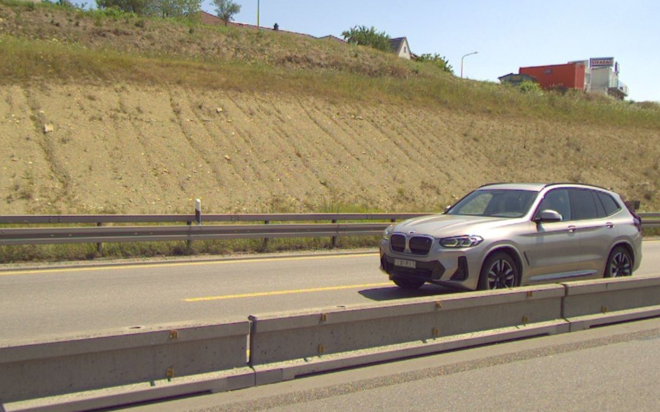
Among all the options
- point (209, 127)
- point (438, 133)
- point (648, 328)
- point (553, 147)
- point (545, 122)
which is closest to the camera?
point (648, 328)

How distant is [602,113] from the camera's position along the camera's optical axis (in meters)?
45.9

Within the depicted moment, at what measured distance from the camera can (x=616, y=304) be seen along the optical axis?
7734mm

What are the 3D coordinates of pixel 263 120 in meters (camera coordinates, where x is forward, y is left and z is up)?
(23.95, 2.68, 3.29)

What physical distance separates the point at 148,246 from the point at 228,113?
1166cm

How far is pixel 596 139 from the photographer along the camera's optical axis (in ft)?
130

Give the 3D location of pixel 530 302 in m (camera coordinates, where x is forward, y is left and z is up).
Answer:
(6.81, -2.15, -1.00)

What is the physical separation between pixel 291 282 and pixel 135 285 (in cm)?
235

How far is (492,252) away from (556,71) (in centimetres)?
6377

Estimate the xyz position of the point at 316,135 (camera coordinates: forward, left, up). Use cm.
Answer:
(2450, 61, 274)

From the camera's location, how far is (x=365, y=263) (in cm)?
1202

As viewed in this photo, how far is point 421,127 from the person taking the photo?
98.1 ft

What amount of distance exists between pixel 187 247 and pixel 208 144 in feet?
27.6

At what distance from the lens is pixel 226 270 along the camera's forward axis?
10.6 m

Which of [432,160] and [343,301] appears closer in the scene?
[343,301]

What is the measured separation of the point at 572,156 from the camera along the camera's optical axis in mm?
34939

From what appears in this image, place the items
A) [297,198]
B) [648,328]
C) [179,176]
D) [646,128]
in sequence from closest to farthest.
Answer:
[648,328] → [179,176] → [297,198] → [646,128]

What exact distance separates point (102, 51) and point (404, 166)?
13.2 meters

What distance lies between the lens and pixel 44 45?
2178cm

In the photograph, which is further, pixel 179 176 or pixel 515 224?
pixel 179 176

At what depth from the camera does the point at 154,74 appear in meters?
23.5

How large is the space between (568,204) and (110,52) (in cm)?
1954

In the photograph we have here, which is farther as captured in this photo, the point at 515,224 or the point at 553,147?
the point at 553,147
